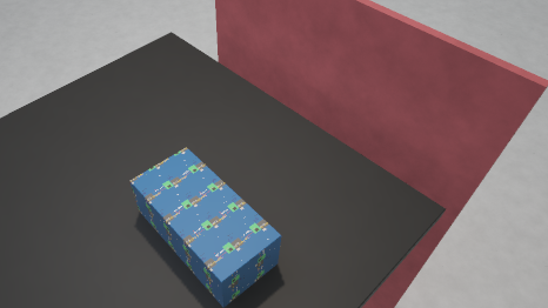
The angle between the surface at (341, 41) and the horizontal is 90 degrees.
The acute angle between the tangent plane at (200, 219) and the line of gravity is 90 degrees.
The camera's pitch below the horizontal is 48 degrees.
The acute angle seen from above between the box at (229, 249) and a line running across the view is 46 degrees.
